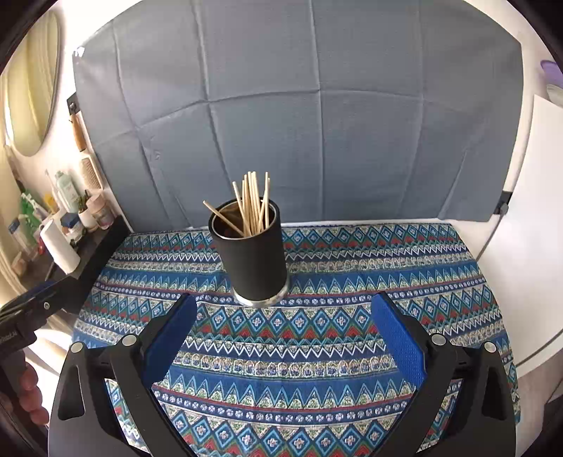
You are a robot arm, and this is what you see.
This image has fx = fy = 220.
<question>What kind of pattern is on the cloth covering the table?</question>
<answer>Rows of geometric diamonds and bands</answer>
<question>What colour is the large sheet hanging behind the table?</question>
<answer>Grey</answer>
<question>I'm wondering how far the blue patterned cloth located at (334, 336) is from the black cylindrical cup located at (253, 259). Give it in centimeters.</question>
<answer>I'd say 18.9 cm.</answer>
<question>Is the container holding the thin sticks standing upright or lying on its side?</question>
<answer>It is standing upright.</answer>
